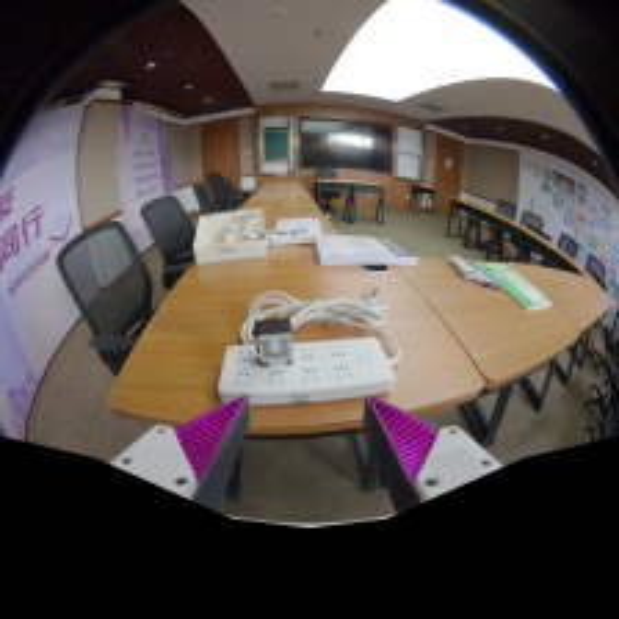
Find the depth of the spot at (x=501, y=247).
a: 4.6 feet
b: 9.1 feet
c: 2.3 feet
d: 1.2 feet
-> b: 9.1 feet
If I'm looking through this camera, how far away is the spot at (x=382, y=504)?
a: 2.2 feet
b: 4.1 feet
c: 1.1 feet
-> a: 2.2 feet
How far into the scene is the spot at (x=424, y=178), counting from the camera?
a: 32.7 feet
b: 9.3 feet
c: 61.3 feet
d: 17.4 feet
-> d: 17.4 feet
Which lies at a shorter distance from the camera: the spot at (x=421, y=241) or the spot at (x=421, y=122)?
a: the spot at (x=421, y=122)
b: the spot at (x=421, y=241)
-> b: the spot at (x=421, y=241)
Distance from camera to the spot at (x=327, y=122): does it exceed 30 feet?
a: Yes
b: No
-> b: No
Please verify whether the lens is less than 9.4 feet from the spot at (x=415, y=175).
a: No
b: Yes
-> a: No
